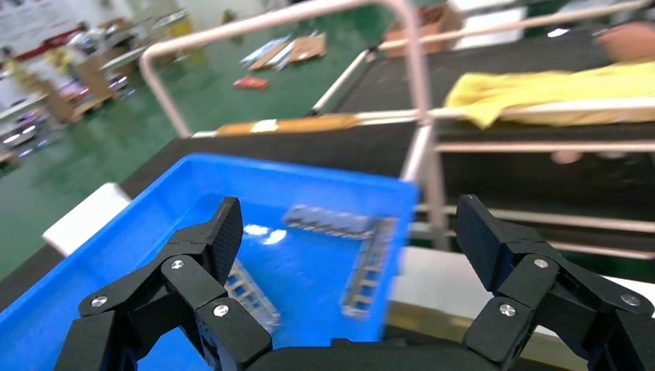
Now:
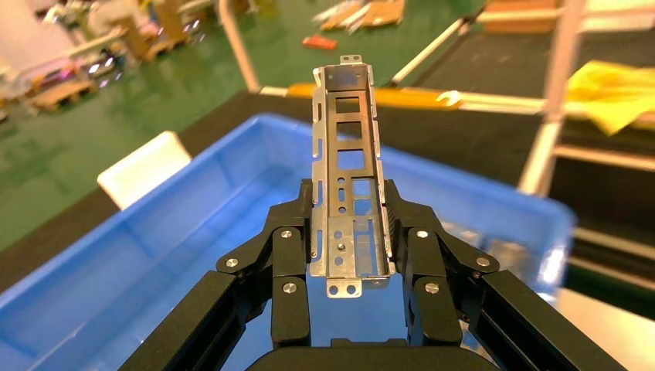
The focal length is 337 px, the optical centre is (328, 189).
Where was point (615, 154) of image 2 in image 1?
[491, 143]
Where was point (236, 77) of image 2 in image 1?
[170, 126]
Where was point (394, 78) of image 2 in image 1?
[314, 107]
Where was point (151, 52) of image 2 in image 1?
[76, 113]
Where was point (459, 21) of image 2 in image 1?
[366, 51]
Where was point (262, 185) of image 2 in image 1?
[198, 213]
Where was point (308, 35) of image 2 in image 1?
[239, 76]
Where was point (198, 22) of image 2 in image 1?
[125, 76]
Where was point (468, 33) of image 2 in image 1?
[375, 60]
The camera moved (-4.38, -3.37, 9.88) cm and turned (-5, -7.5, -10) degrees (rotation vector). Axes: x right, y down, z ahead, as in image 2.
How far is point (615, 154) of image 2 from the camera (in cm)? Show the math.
In image 1: (491, 143)
Lens distortion: small
Corrected for the turn = (491, 143) rotated by (5, 7.5, 10) degrees = (561, 144)
Shift in x = 561 - 615 = -54 px
Pixels from centre = 561 - 328 = 233 px
Depth = (focal length · move right - pixels from centre · move ahead) / shift = (337 · (-4.38) - 233 · 9.88) / (-54) = (-1476.06 - 2302.04) / (-54) = -3778.1 / (-54) = 70.0 cm
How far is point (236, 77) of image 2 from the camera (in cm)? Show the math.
In image 1: (170, 126)
Lens distortion: small
Corrected for the turn = (170, 126) rotated by (5, 7.5, 10) degrees = (233, 77)
Shift in x = 233 - 236 = -3 px, too small to triangulate
Depth by eye ≈ 423.4 cm
